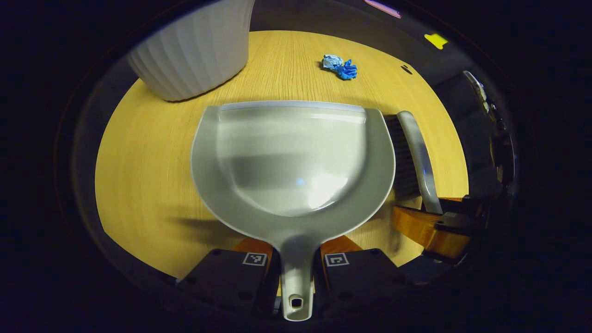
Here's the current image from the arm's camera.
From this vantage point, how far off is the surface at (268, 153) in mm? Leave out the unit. 146
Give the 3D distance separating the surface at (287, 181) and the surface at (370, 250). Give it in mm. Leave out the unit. 102
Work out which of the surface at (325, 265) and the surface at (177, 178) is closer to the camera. surface at (325, 265)
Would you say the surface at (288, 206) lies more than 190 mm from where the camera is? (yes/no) No
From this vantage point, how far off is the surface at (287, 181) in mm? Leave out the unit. 145
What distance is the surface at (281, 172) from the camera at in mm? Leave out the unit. 145
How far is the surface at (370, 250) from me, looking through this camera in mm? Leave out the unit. 72
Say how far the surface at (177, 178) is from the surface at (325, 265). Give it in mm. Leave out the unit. 198
